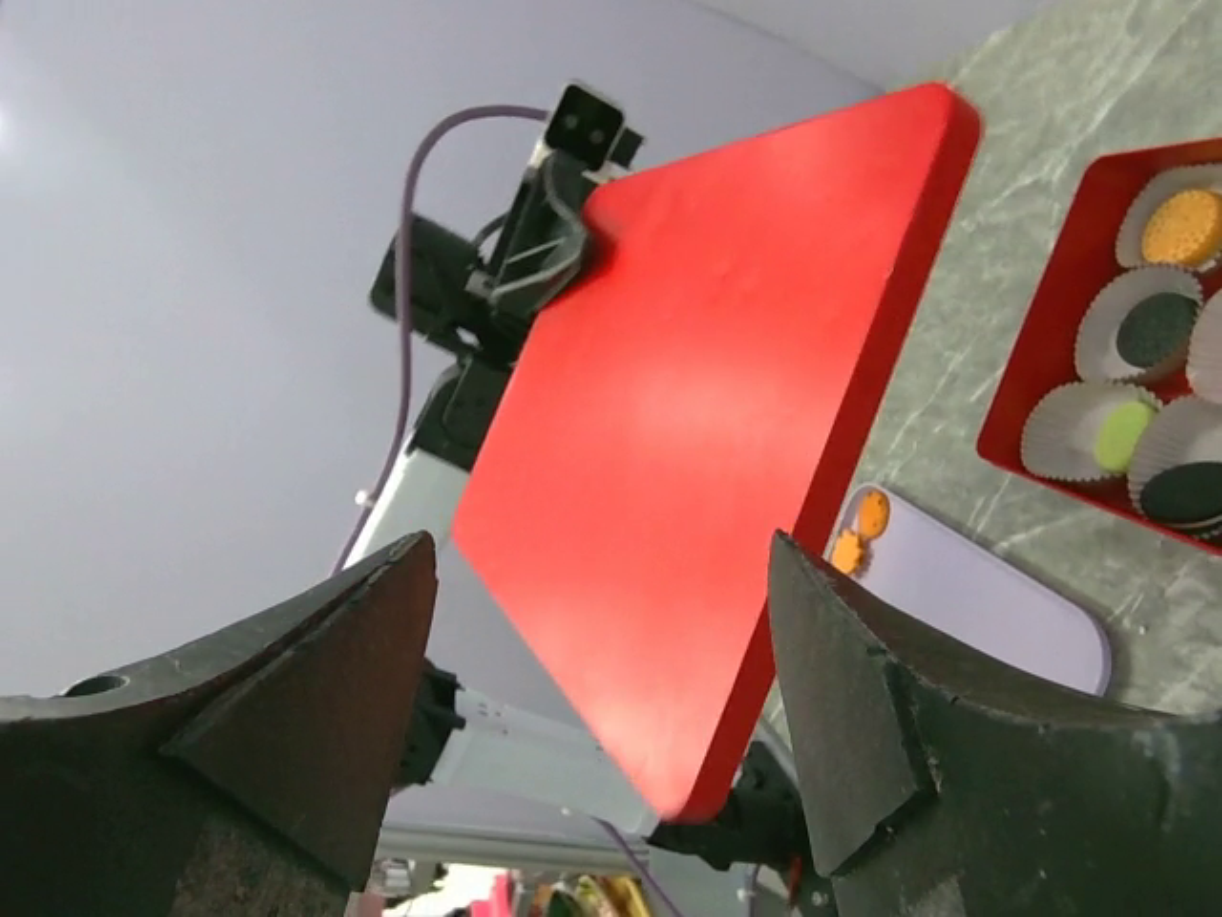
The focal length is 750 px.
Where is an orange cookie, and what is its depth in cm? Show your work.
Location: (875, 507)
Edges: (873, 490), (873, 537)
Apparent span = 537 − 490 = 47 px
Real span ≈ 4.4 cm
Depth = focal length × real span ÷ apparent span = 750 × 4.4 ÷ 47 = 70.2 cm
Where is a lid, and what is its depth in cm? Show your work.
Location: (684, 415)
Edges: (573, 701), (802, 123)
Apparent span = √((802 − 573)² + (701 − 123)²) = 622 px
Real span ≈ 19.3 cm
Depth = focal length × real span ÷ apparent span = 750 × 19.3 ÷ 622 = 23.3 cm
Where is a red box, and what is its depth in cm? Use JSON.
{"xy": [1079, 268], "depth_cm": 47.2}
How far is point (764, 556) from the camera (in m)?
0.18
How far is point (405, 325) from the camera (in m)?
0.47
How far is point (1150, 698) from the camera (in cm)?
40.9
